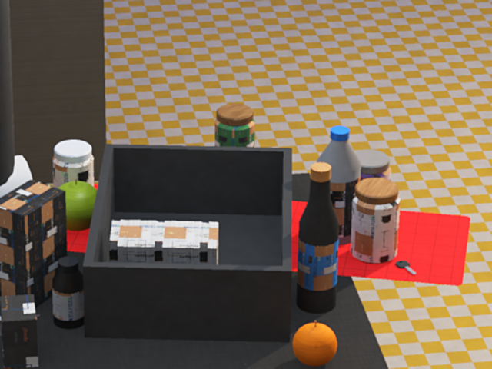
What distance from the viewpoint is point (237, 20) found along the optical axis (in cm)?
574.3

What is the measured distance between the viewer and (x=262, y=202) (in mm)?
3324

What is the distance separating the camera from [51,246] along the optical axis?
120.56 inches

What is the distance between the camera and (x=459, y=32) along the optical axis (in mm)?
5687

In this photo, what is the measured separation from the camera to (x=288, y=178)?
3196 mm

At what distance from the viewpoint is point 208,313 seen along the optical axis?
2972 mm

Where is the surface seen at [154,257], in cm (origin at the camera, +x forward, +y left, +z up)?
(306.4, 13.7, -10.9)

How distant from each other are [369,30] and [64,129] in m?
1.229

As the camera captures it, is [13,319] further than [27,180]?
No

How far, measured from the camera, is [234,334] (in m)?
2.988

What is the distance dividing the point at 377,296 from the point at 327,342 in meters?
1.495

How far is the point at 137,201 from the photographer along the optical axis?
131.04 inches

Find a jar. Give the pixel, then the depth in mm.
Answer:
[375, 221], 3160 mm

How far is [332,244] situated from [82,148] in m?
0.521

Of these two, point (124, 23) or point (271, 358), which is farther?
point (124, 23)

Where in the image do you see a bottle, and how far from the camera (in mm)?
[68, 294], 2990 mm

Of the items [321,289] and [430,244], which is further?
[430,244]

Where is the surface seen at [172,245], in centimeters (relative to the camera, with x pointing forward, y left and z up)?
(305.5, 10.9, -9.1)

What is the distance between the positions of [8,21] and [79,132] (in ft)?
5.797
